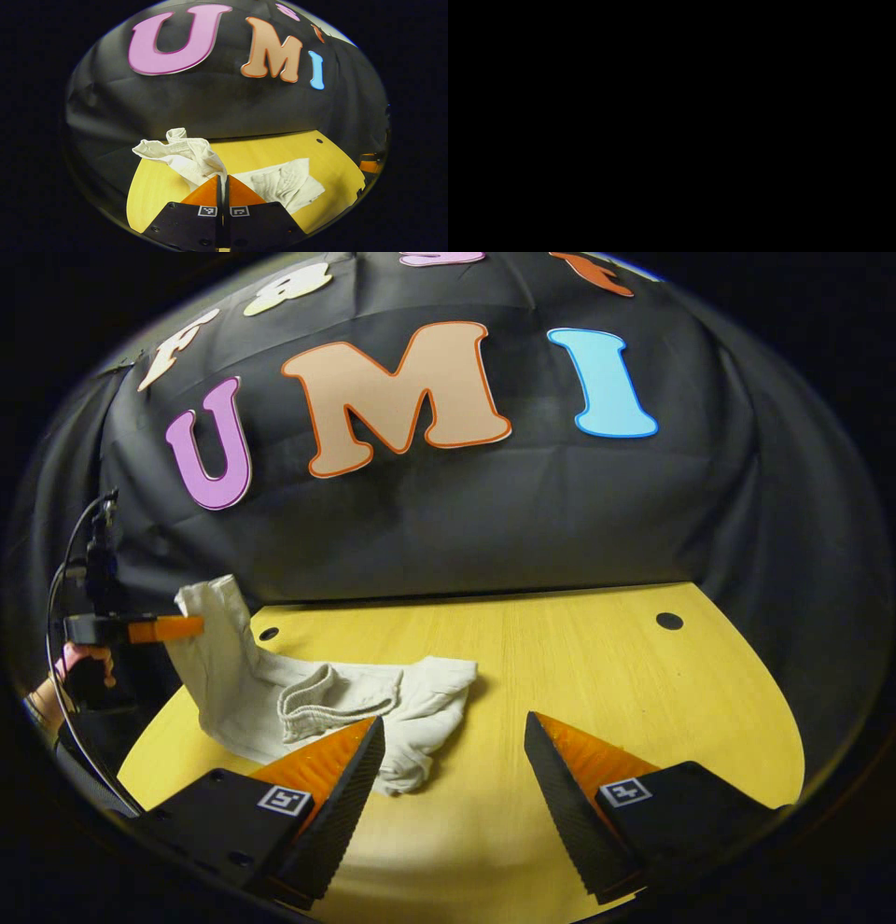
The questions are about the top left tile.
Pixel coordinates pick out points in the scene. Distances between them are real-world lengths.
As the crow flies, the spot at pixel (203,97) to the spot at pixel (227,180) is 304 millimetres.
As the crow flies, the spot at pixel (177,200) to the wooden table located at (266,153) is 398 millimetres.
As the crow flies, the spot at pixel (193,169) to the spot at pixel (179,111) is 281 millimetres.
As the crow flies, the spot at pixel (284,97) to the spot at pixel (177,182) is 550 millimetres.
